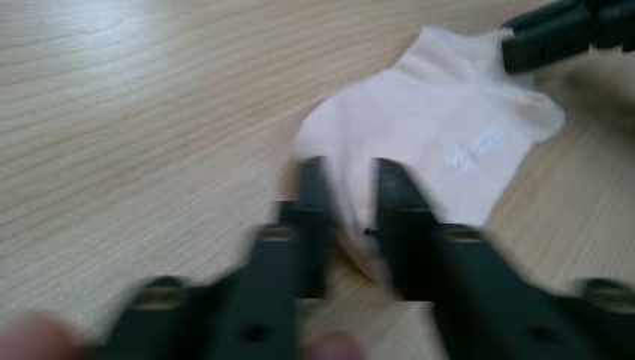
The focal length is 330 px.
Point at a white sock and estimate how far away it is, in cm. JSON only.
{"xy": [442, 116], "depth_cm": 16.2}
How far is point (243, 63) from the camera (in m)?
0.15
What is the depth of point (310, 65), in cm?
16.1
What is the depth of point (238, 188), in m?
0.12
